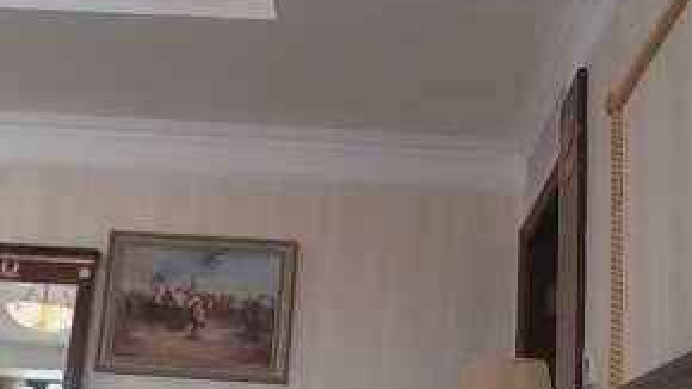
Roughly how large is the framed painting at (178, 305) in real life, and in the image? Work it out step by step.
Real span ≈ 76.8 cm
Opposite edges: (106, 300), (290, 313)
Apparent span = √((290 − 106)² + (313 − 300)²) = 184 px
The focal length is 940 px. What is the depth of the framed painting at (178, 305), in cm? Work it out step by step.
Depth = focal length × real span ÷ apparent span = 940 × 76.8 ÷ 184 = 392.3 cm
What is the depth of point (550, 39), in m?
3.152
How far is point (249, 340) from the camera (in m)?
3.845
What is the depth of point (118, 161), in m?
4.064
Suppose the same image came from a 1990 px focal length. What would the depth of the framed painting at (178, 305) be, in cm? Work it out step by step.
Depth = focal length × real span ÷ apparent span = 1990 × 76.8 ÷ 184 = 830.6 cm
